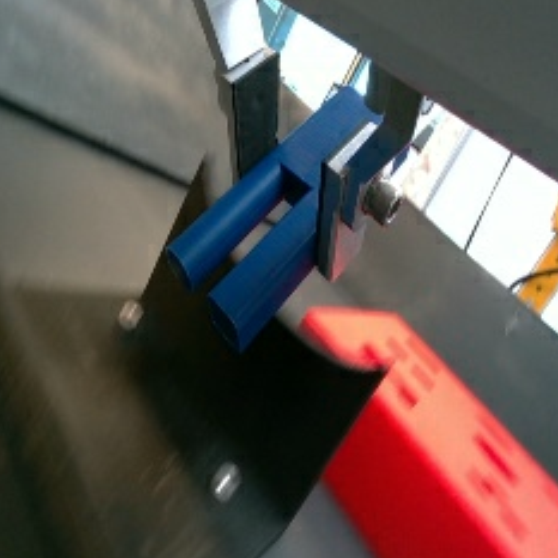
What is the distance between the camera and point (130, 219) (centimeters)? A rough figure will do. 28 centimeters
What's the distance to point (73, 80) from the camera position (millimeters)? 311 millimeters
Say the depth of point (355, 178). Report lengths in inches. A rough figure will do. 4 inches
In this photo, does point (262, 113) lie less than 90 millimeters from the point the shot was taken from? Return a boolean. false
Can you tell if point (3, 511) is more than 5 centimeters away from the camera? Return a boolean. true
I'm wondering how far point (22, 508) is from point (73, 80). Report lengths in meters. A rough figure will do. 0.29 meters
